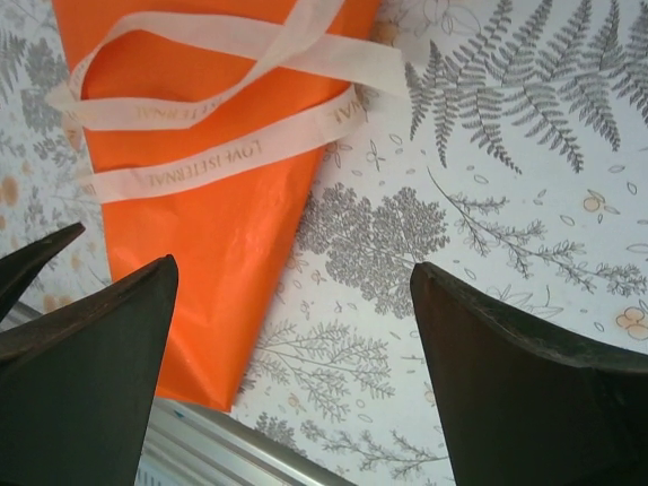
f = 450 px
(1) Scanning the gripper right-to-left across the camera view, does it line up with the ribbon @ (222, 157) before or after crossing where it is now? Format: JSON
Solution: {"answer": "after"}
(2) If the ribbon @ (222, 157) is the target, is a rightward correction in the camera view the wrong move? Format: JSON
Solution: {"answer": "yes"}
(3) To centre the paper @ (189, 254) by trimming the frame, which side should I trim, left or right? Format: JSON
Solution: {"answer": "right"}
